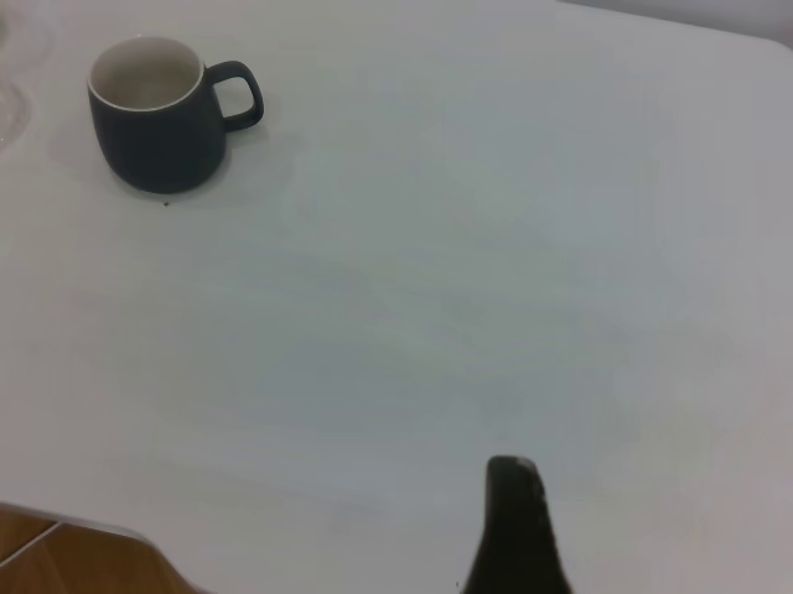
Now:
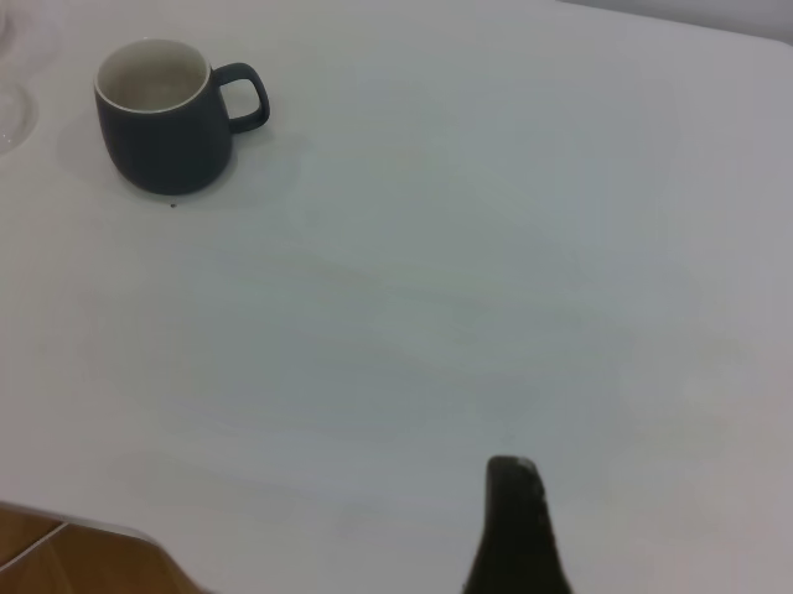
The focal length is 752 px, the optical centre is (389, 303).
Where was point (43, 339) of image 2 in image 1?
[36, 338]
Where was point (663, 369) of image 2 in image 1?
[657, 367]
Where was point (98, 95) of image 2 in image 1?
[91, 93]
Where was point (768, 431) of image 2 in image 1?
[762, 429]
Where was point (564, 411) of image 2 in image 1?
[559, 409]
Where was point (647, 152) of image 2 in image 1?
[641, 151]
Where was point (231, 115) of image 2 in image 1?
[224, 113]
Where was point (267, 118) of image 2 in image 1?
[261, 116]
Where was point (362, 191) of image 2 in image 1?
[357, 189]
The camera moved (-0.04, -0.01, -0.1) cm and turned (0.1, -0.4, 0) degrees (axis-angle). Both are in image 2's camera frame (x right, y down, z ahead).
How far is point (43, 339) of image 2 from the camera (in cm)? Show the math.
In image 1: (36, 338)
Lens distortion: small
Corrected for the turn = (36, 338) rotated by (-0.1, 0.4, 0) degrees = (42, 339)
Disparity in x = 42 − 43 = -1 px, too small to triangulate
Depth ≈ 52.2 cm
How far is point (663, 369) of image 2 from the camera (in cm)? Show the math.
In image 1: (657, 367)
Lens distortion: small
Corrected for the turn = (657, 367) rotated by (-0.1, 0.4, 0) degrees = (663, 368)
Disparity in y = 368 − 369 = -1 px, too small to triangulate
Depth ≈ 52.8 cm
